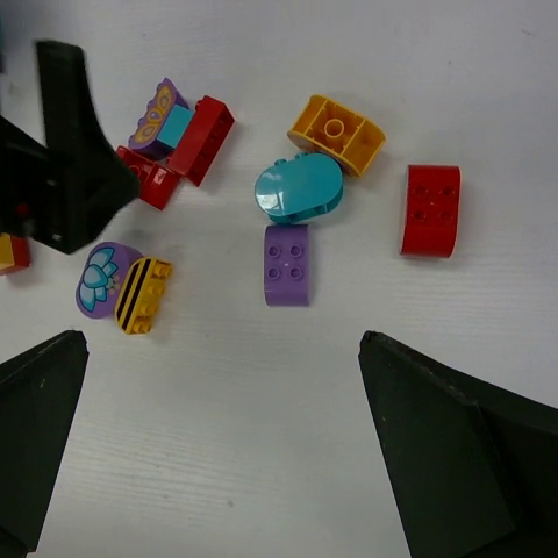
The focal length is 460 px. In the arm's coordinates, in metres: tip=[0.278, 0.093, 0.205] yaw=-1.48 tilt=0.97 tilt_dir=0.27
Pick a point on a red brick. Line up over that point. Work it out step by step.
Red brick: at (430, 207)
Where the gripper would land: (296, 329)
Offset right in the picture ≈ 0.093 m
Offset up in the picture ≈ 0.079 m
Picture right, in the arm's axes = (cos(yaw), sin(yaw)) = (cos(-1.48), sin(-1.48)) = (0.091, -0.996)
Picture up, in the arm's axes = (-sin(yaw), cos(yaw)) = (0.996, 0.091)
Move = offset right × picture right + offset up × picture up = 0.093 × (0.091, -0.996) + 0.079 × (0.996, 0.091) = (0.087, -0.085) m
New position = tip + move = (0.278, 0.093) + (0.087, -0.085) = (0.365, 0.008) m
Distance to move = √(0.087² + (-0.085)²) = 0.122 m
Lined up before moving (within 0.02 m)? 0.122 ≥ 0.02, so no
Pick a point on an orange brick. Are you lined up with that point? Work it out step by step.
Orange brick: at (336, 131)
Where the gripper would land: (296, 329)
Offset right in the picture ≈ 0.035 m
Offset up in the picture ≈ 0.139 m
Picture right, in the arm's axes = (cos(yaw), sin(yaw)) = (cos(-1.48), sin(-1.48)) = (0.091, -0.996)
Picture up, in the arm's axes = (-sin(yaw), cos(yaw)) = (0.996, 0.091)
Move = offset right × picture right + offset up × picture up = 0.035 × (0.091, -0.996) + 0.139 × (0.996, 0.091) = (0.142, -0.022) m
New position = tip + move = (0.278, 0.093) + (0.142, -0.022) = (0.420, 0.071) m
Distance to move = √(0.142² + (-0.022)²) = 0.144 m
Lined up (within 0.02 m)? 0.144 ≥ 0.02, so no
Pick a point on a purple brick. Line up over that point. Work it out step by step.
Purple brick: at (286, 266)
Where the gripper would land: (296, 329)
Offset right in the picture ≈ -0.004 m
Offset up in the picture ≈ 0.046 m
Picture right, in the arm's axes = (cos(yaw), sin(yaw)) = (cos(-1.48), sin(-1.48)) = (0.091, -0.996)
Picture up, in the arm's axes = (-sin(yaw), cos(yaw)) = (0.996, 0.091)
Move = offset right × picture right + offset up × picture up = -0.004 × (0.091, -0.996) + 0.046 × (0.996, 0.091) = (0.045, 0.008) m
New position = tip + move = (0.278, 0.093) + (0.045, 0.008) = (0.323, 0.101) m
Distance to move = √(0.045² + 0.008²) = 0.046 m
Lined up before moving (within 0.02 m)? 0.046 ≥ 0.02, so no
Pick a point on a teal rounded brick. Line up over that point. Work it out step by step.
Teal rounded brick: at (299, 188)
Where the gripper would land: (296, 329)
Offset right in the picture ≈ 0.008 m
Offset up in the picture ≈ 0.100 m
Picture right, in the arm's axes = (cos(yaw), sin(yaw)) = (cos(-1.48), sin(-1.48)) = (0.091, -0.996)
Picture up, in the arm's axes = (-sin(yaw), cos(yaw)) = (0.996, 0.091)
Move = offset right × picture right + offset up × picture up = 0.008 × (0.091, -0.996) + 0.100 × (0.996, 0.091) = (0.100, 0.001) m
New position = tip + move = (0.278, 0.093) + (0.100, 0.001) = (0.378, 0.094) m
Distance to move = √(0.100² + 0.001²) = 0.100 m
Lined up before moving (within 0.02 m)? 0.100 ≥ 0.02, so no
